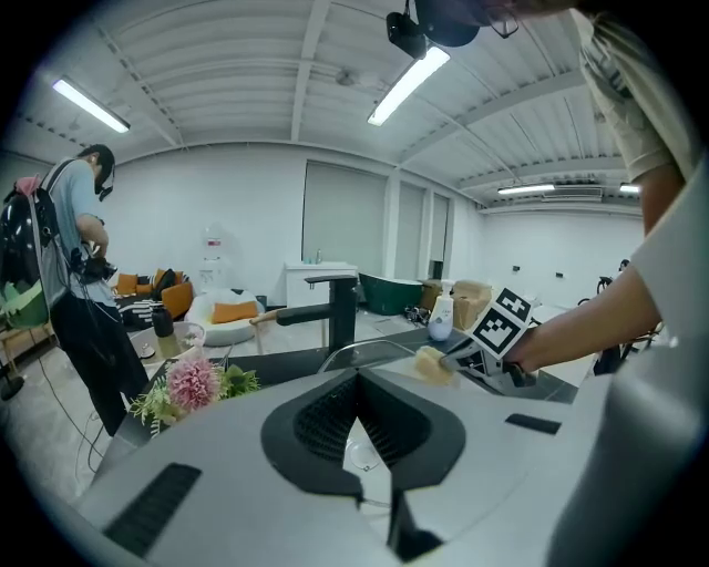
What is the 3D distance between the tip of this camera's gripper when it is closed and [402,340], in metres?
0.375

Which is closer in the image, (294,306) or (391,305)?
(294,306)

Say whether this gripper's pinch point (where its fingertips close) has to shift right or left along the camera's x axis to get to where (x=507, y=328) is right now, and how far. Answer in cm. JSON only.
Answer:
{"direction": "right", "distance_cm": 19.3}

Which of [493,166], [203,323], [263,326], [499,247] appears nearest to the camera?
[203,323]

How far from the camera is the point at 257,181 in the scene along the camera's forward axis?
209.0 cm

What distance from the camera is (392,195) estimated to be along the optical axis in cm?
292.9

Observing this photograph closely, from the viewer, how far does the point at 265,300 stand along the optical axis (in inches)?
93.00

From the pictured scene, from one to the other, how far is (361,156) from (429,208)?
1.764 m

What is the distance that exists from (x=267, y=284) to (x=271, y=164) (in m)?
1.887

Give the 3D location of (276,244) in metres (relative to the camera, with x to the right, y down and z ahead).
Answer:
(-1.221, -0.642, 2.401)

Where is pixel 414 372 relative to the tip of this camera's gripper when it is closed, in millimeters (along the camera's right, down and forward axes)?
(125, 143, 234)

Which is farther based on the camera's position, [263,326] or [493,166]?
[493,166]

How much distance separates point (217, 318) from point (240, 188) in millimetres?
1888

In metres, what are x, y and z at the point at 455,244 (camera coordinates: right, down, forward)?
(2.501, -1.046, 3.783)

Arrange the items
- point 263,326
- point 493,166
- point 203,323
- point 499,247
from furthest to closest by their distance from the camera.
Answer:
point 499,247 > point 493,166 > point 263,326 > point 203,323

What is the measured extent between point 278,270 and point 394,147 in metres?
2.830

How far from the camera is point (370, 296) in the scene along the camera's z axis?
276.0 cm

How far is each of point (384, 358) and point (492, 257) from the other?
213.28 inches

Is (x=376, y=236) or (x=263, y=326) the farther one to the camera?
(x=376, y=236)

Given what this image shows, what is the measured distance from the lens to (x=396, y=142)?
2.195 m

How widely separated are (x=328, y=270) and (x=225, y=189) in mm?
2020

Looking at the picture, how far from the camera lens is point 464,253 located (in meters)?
3.975

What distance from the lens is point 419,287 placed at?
9.473ft

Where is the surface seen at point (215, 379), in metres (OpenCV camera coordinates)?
(-0.182, 0.122, 0.163)

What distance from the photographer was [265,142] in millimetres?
1866

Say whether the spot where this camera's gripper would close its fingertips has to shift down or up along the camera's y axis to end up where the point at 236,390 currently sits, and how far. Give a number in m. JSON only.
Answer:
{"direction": "down", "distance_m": 0.109}

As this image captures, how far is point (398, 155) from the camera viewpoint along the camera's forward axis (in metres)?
2.559
